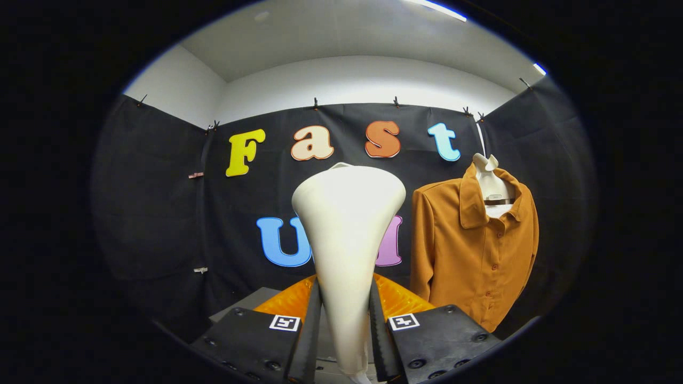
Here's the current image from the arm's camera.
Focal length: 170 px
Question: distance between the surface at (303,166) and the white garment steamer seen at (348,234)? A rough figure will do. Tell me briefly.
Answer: Estimated: 859 millimetres.

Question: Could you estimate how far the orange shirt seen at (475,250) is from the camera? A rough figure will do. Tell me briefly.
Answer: 303 millimetres.

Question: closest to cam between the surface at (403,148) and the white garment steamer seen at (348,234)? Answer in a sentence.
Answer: It's the white garment steamer seen at (348,234).

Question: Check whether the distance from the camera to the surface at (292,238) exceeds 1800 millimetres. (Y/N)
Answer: N

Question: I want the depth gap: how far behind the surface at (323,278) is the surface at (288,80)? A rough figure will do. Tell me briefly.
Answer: About 944 millimetres further away.

